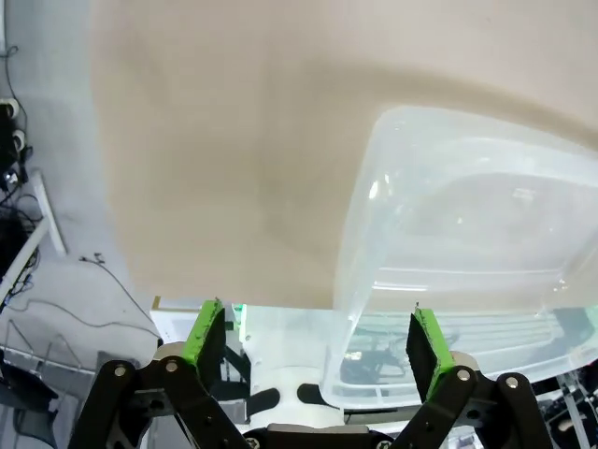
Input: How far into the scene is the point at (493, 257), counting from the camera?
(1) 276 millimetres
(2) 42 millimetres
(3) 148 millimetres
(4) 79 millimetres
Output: 1
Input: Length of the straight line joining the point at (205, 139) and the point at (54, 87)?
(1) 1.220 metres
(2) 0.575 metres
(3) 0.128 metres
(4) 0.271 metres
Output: 1
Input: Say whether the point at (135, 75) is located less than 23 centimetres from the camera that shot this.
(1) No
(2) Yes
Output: 2
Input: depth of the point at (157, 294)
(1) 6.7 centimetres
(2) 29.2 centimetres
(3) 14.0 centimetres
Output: 2
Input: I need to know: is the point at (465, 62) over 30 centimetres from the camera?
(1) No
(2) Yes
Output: 1
